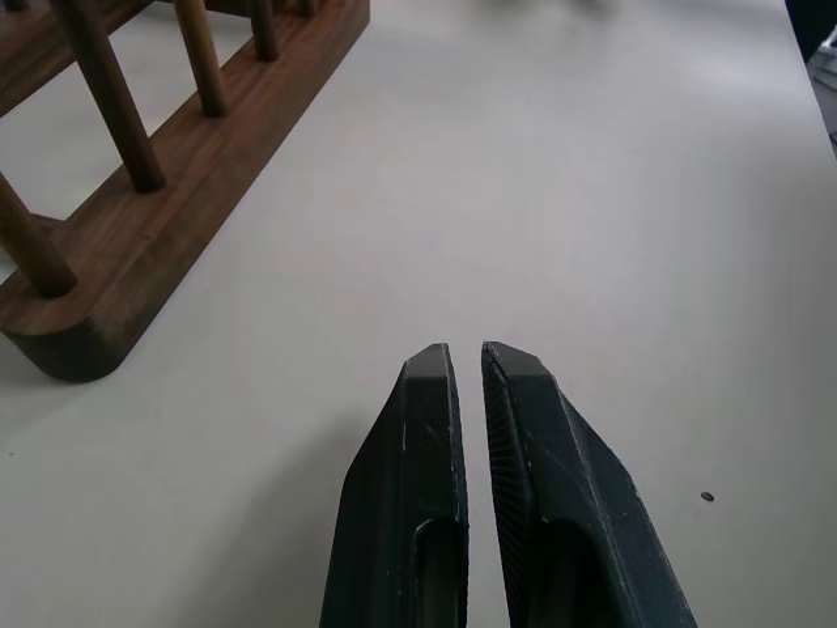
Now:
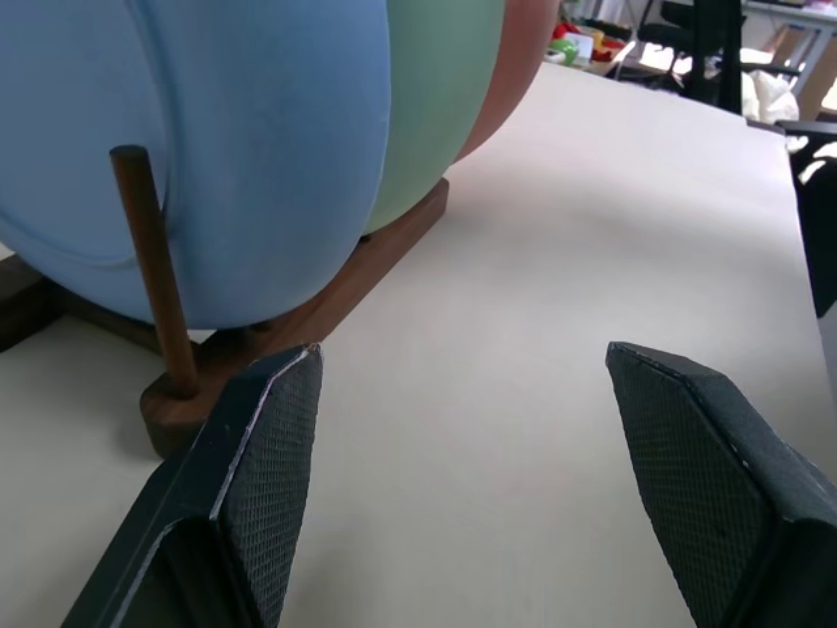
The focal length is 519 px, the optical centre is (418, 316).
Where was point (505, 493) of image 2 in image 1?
hidden
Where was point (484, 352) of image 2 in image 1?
[444, 181]
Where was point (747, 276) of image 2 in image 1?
[733, 56]
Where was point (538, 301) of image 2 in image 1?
[499, 113]
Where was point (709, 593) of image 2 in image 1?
on the gripper
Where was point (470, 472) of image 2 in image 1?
[450, 324]
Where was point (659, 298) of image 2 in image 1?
[639, 93]
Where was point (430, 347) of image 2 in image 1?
[377, 185]
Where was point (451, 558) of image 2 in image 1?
hidden
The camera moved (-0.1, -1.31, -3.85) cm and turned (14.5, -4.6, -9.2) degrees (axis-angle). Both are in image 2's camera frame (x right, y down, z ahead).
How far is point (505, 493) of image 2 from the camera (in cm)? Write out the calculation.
Same point in image 1: hidden, so can't triangulate
Depth: about 16.9 cm
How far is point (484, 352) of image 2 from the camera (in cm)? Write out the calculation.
Same point in image 1: (444, 181)
Lens distortion: small
Corrected for the turn = (444, 181) rotated by (-14.5, 4.6, 9.2) degrees = (495, 323)
Parallax in y = 323 - 352 = -29 px
Pixels from centre = 323 - 316 = 7 px
Depth = (focal length * move down - pixels from centre * move ahead) / parallax = (519 * (-1.31) - 7 * (-3.85)) / (-29) = (-679.89 - (-26.95)) / (-29) = -652.94 / (-29) = 22.5 cm
